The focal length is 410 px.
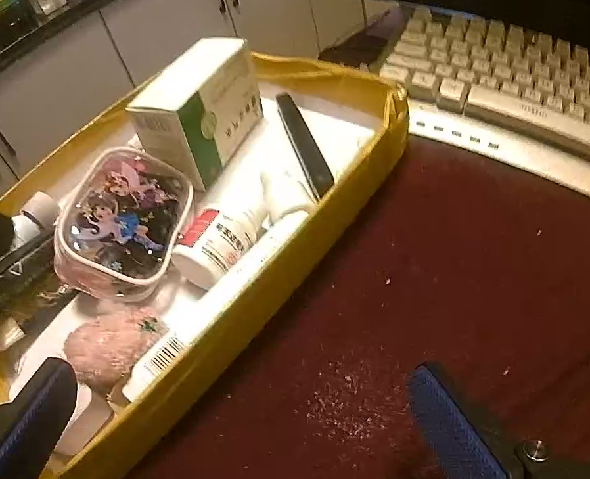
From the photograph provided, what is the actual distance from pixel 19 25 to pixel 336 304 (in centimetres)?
100.1

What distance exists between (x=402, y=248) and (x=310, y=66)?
16.6 centimetres

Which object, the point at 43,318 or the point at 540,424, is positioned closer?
the point at 540,424

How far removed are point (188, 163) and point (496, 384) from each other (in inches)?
8.54

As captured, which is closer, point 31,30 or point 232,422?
point 232,422

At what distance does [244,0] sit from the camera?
3.518ft

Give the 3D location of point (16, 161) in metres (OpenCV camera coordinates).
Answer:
(-0.610, -0.177, 0.725)

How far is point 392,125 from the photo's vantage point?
24.0 cm

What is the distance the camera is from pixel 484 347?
0.182 m

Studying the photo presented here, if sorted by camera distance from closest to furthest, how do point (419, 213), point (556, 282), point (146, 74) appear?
1. point (556, 282)
2. point (419, 213)
3. point (146, 74)

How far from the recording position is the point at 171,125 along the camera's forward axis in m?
0.226

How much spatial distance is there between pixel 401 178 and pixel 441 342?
117mm

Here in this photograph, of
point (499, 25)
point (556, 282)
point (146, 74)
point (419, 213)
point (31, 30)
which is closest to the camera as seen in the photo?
point (556, 282)

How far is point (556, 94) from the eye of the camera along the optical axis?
0.254 m

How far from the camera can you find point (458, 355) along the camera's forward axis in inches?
7.18

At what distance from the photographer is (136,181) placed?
0.742ft

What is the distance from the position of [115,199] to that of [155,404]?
11.7 cm

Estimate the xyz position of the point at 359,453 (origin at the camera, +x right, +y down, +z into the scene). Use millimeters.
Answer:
(31, 94, 161)

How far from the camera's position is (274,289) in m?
0.194

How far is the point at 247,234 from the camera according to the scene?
0.213 meters

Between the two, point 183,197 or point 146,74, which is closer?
point 183,197

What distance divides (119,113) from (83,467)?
277 mm

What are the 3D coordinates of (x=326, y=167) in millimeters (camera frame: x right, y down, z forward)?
(20, -45, 251)
